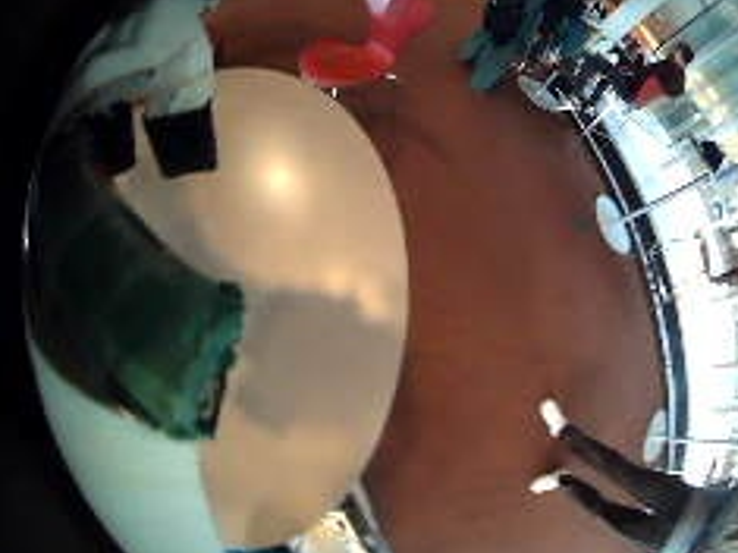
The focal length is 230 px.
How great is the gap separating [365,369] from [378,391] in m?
0.032

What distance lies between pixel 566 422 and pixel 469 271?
107.2 centimetres

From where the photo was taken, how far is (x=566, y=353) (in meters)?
1.048

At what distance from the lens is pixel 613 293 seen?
3.821 feet

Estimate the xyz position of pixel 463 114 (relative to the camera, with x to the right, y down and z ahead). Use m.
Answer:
(0.628, -1.235, 1.445)

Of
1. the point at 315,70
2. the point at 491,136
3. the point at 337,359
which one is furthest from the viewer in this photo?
the point at 491,136

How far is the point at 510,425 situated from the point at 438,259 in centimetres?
97.2

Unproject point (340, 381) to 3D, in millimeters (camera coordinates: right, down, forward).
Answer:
(-40, 129, 288)

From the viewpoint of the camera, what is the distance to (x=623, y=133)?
3.678 ft

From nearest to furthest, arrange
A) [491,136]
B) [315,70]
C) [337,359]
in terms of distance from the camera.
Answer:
[337,359]
[315,70]
[491,136]

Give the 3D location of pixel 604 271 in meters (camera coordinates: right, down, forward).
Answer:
(1.781, -0.024, 1.209)

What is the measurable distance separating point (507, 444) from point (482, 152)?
1.829 m

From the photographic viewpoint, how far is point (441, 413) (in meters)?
0.967

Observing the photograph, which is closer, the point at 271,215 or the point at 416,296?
the point at 271,215

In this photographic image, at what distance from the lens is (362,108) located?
1.357 metres

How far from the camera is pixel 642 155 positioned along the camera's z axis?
101.1cm

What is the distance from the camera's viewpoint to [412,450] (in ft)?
3.009

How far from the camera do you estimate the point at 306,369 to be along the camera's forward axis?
29.0 cm

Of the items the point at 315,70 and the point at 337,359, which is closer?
the point at 337,359

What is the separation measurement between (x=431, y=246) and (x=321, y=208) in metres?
0.911

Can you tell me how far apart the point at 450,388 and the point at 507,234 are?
935mm

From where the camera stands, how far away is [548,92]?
1.661 meters

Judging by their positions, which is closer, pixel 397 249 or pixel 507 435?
pixel 397 249
